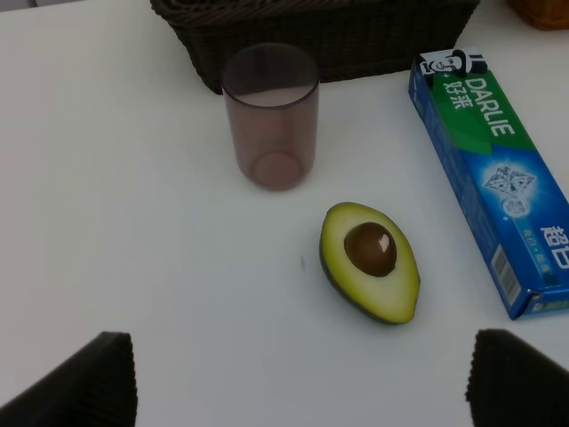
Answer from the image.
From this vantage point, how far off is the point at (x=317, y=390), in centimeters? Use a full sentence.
From where the picture was taken, the point at (x=317, y=390) is about 34.0 cm away.

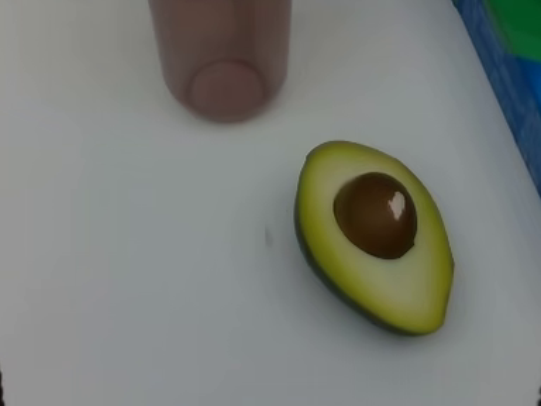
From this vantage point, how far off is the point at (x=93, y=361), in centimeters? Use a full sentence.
From where the picture was taken, the point at (x=93, y=361) is about 35.7 cm away.

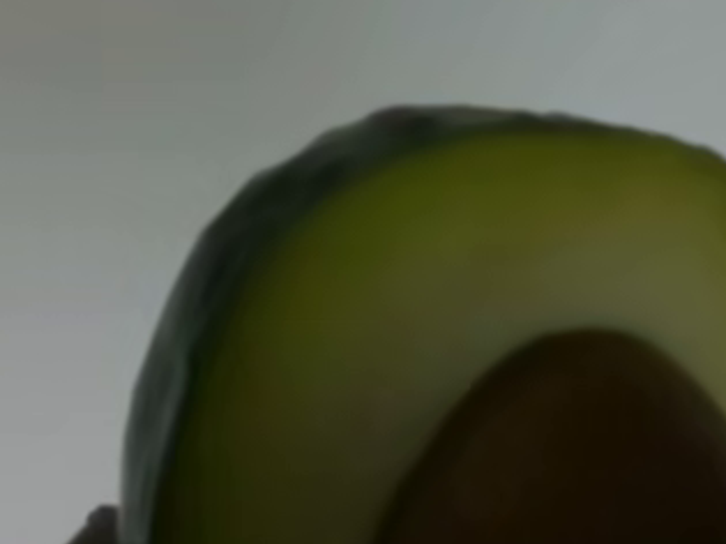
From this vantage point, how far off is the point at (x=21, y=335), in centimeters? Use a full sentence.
From where the picture was taken, the point at (x=21, y=335) is about 22.2 cm away.

